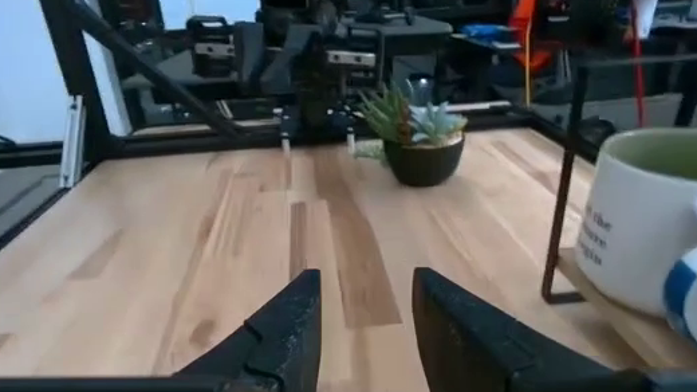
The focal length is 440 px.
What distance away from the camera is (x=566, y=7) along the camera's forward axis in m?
2.196

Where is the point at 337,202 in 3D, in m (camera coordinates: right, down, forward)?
(-0.015, 0.008, 0.528)

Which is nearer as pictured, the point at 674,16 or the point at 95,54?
the point at 95,54

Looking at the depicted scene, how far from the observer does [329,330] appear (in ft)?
1.063

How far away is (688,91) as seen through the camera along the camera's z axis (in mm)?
3679

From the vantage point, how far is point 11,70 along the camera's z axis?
2534 millimetres

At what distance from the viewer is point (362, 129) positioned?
29.28 inches

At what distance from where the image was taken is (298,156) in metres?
0.682

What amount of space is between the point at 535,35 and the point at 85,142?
227.3 centimetres

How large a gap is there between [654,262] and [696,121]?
4154mm

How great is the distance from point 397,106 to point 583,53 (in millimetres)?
2290

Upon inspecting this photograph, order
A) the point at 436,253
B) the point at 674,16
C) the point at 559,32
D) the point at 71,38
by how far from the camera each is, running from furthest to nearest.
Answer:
the point at 674,16 → the point at 559,32 → the point at 71,38 → the point at 436,253

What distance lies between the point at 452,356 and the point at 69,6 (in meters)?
0.740

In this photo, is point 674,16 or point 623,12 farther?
point 674,16

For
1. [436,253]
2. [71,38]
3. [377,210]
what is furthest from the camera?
[71,38]

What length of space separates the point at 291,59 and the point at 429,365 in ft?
1.029

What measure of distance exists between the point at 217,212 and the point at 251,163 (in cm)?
16.8

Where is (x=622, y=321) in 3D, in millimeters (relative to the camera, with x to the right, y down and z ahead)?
(164, 75, 263)

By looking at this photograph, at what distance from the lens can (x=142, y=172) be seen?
25.52 inches

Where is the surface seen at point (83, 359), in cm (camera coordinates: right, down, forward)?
(-19.4, 11.9, 30.2)

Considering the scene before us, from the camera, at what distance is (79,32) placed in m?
0.628

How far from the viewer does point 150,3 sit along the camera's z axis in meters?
2.857

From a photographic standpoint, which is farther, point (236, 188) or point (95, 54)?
point (95, 54)
